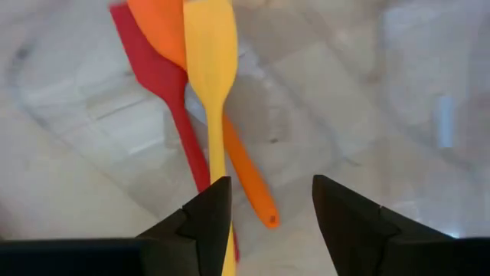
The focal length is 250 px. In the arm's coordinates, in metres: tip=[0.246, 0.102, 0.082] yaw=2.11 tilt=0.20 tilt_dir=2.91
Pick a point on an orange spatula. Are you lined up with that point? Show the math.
Orange spatula: at (245, 176)
Where the gripper would land: (245, 143)
Offset right in the image ≈ -0.001 m
Offset up in the image ≈ -0.025 m
Image right, in the arm's axes = (cos(yaw), sin(yaw)) = (cos(2.11), sin(2.11)) = (-0.513, 0.858)
Image up, in the arm's axes = (-sin(yaw), cos(yaw)) = (-0.858, -0.513)
Move = offset right × image right + offset up × image up = -0.001 × (-0.513, 0.858) + (-0.025) × (-0.858, -0.513) = (0.022, 0.012) m
Target = tip + move = (0.246, 0.102) + (0.022, 0.012) = (0.268, 0.114) m
Length of the move = √(0.022² + 0.012²) = 0.025 m
Lined up (within 0.02 m)? 0.025 ≥ 0.02, so no
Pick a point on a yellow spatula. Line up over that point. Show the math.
Yellow spatula: at (209, 73)
Where the gripper would land: (245, 143)
Offset right in the image ≈ -0.025 m
Offset up in the image ≈ 0.050 m
Image right, in the arm's axes = (cos(yaw), sin(yaw)) = (cos(2.11), sin(2.11)) = (-0.513, 0.858)
Image up, in the arm's axes = (-sin(yaw), cos(yaw)) = (-0.858, -0.513)
Move = offset right × image right + offset up × image up = -0.025 × (-0.513, 0.858) + 0.050 × (-0.858, -0.513) = (-0.030, -0.047) m
Target = tip + move = (0.246, 0.102) + (-0.030, -0.047) = (0.216, 0.055) m
Length of the move = √((-0.030)² + (-0.047)²) = 0.056 m
Lined up before the move (within 0.02 m)? 0.056 ≥ 0.02, so no
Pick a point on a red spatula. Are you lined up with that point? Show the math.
Red spatula: at (164, 84)
Where the gripper would land: (245, 143)
Offset right in the image ≈ -0.056 m
Offset up in the image ≈ 0.044 m
Image right, in the arm's axes = (cos(yaw), sin(yaw)) = (cos(2.11), sin(2.11)) = (-0.513, 0.858)
Image up, in the arm's axes = (-sin(yaw), cos(yaw)) = (-0.858, -0.513)
Move = offset right × image right + offset up × image up = -0.056 × (-0.513, 0.858) + 0.044 × (-0.858, -0.513) = (-0.009, -0.071) m
Target = tip + move = (0.246, 0.102) + (-0.009, -0.071) = (0.237, 0.031) m
Length of the move = √((-0.009)² + (-0.071)²) = 0.072 m
Lined up (within 0.02 m)? 0.072 ≥ 0.02, so no
